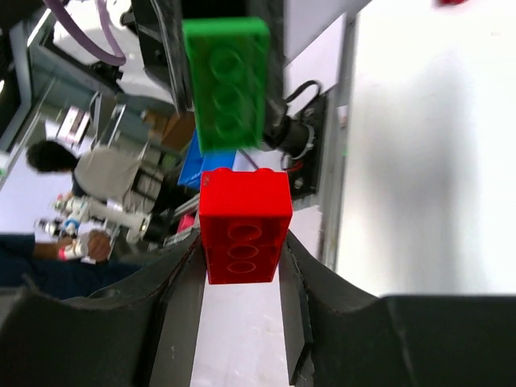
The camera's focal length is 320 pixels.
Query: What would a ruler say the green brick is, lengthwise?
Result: 59mm
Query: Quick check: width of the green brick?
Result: 31mm
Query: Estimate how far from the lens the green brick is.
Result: 123mm
